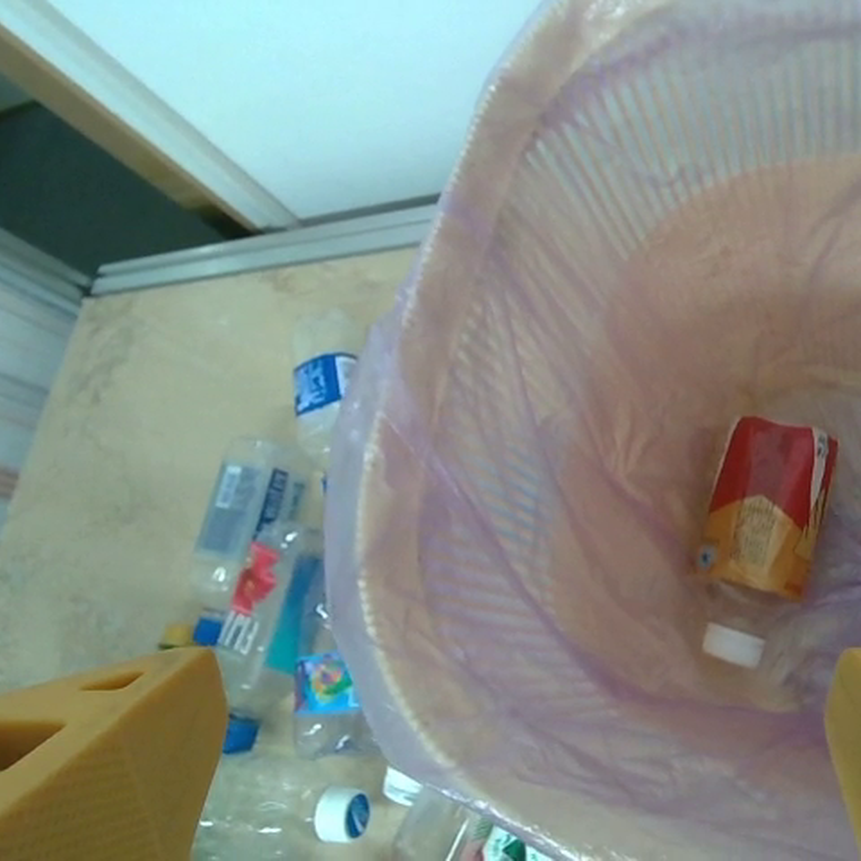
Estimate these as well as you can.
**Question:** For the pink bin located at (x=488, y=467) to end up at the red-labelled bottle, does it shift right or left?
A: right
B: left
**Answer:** A

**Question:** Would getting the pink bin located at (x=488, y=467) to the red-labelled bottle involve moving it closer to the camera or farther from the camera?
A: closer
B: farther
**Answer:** B

